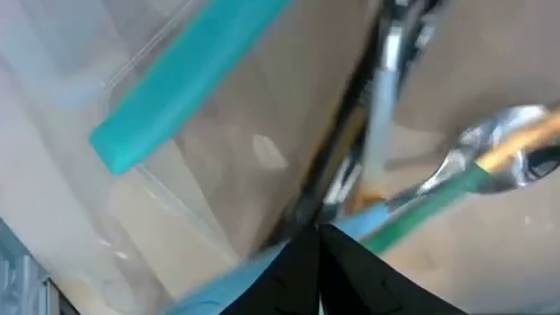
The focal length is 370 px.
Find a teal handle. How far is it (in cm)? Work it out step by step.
Pixel: (164, 100)
Opposite edges: (172, 46), (217, 86)
Size in pixels = √((217 - 172)² + (86 - 46)²) = 60 px
Actual size ≈ 2.0 cm
Depth = focal length · actual size / size in pixels = 370 · 2.0 / 60 = 12.3 cm
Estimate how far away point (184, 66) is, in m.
0.122
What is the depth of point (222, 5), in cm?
11.5
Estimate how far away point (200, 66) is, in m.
0.121
